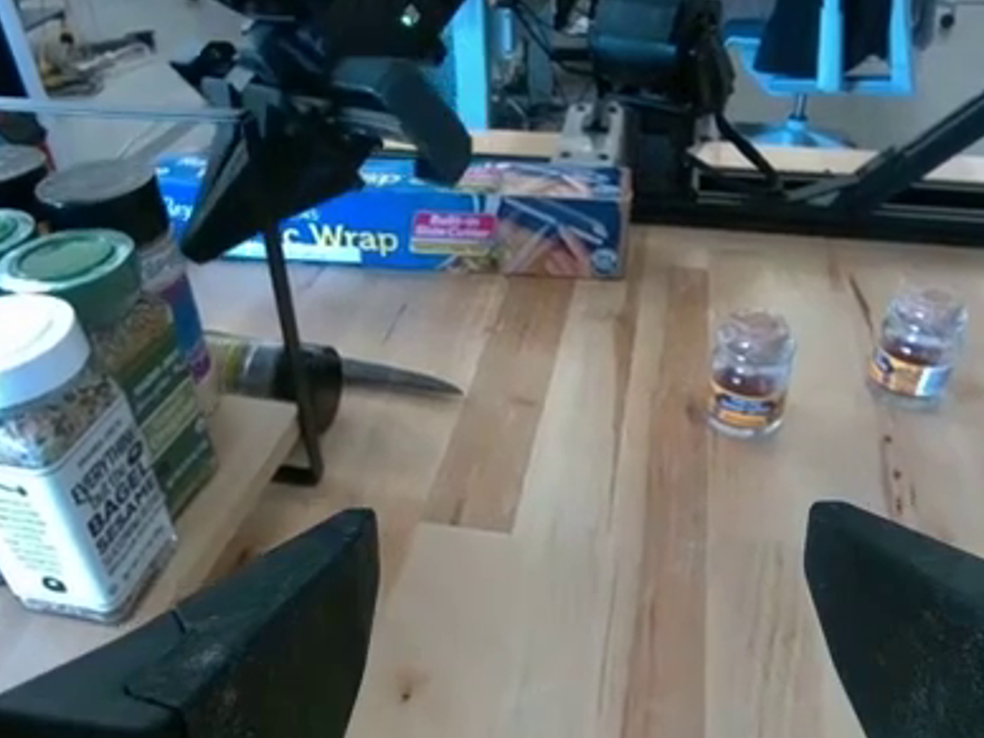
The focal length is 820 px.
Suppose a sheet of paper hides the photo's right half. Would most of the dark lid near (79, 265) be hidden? No
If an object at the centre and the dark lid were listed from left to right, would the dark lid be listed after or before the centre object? Before
